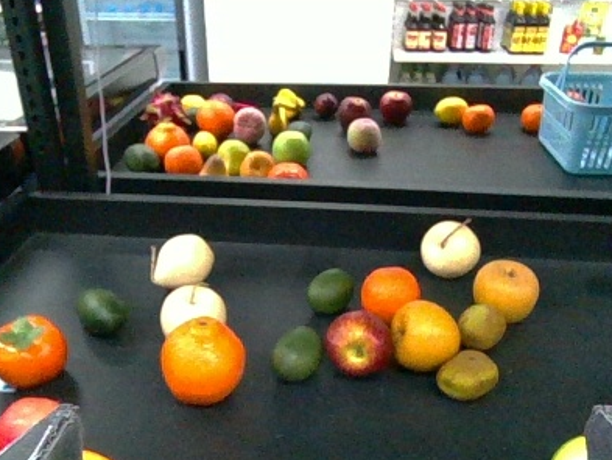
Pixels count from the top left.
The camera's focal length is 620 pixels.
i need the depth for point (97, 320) The camera is 0.783 metres from point (97, 320).
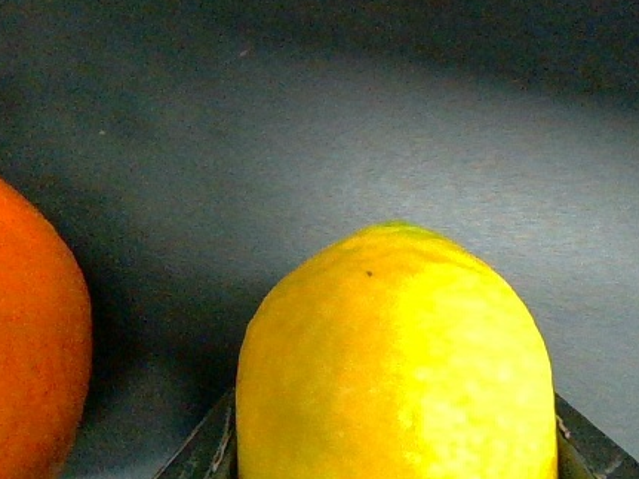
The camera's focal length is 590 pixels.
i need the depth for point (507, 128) The camera is 0.137 metres from point (507, 128).
